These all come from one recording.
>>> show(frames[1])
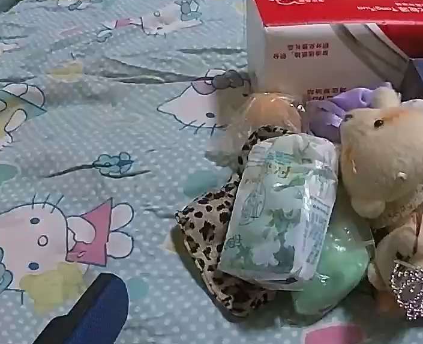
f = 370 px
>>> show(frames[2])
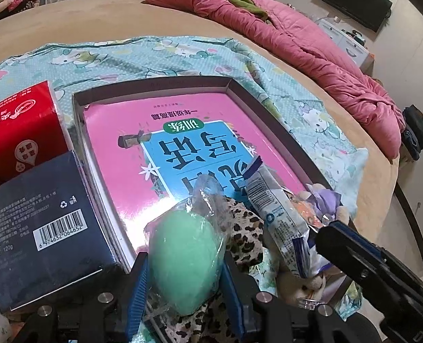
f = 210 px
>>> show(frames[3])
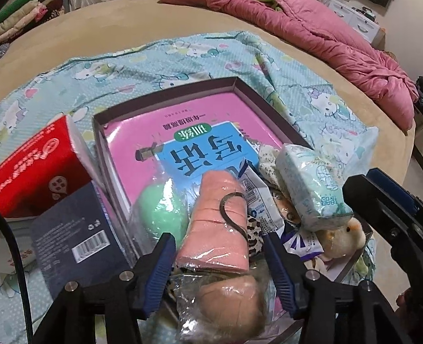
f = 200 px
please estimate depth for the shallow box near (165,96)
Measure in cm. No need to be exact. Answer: approximately 26 centimetres
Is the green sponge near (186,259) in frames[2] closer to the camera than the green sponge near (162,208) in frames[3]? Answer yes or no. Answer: yes
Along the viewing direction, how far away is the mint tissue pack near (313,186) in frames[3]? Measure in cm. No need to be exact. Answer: approximately 14 centimetres
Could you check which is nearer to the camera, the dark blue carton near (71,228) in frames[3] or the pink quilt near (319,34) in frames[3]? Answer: the dark blue carton
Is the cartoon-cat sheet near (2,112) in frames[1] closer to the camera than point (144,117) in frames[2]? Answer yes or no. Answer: no
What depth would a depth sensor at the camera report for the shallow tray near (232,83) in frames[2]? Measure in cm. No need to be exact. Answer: approximately 30 centimetres
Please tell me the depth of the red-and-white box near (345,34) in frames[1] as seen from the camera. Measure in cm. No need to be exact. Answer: approximately 22 centimetres
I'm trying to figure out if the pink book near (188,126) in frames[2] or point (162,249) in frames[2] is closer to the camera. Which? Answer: point (162,249) in frames[2]
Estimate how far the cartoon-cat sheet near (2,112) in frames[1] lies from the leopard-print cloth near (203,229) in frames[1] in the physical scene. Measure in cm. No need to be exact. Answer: approximately 24 centimetres
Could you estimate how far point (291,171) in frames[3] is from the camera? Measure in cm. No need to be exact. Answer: approximately 15 centimetres
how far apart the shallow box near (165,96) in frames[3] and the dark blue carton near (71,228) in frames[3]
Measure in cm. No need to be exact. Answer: approximately 21 centimetres
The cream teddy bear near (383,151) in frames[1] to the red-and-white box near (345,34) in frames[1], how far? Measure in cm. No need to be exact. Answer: approximately 11 centimetres
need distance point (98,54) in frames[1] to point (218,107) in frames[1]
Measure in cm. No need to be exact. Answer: approximately 14 centimetres
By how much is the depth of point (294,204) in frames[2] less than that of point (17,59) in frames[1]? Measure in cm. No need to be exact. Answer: 19 centimetres
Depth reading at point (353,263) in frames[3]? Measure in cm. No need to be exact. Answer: approximately 16 centimetres
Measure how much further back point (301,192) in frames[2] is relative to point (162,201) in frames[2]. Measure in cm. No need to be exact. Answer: approximately 5 centimetres
